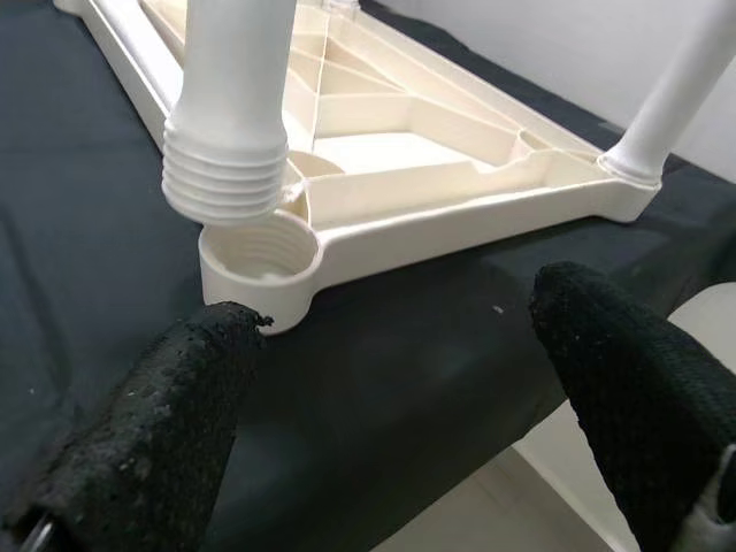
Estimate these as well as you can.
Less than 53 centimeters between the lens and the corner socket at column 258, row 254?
Yes.

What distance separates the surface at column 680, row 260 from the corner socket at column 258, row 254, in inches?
14.2 inches.

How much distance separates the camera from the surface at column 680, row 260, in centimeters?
39.6 centimeters.

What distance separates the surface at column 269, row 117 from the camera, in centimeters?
16.8 centimeters.

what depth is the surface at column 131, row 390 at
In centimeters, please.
6.3 centimeters.

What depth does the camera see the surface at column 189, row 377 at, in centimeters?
6.8 centimeters.

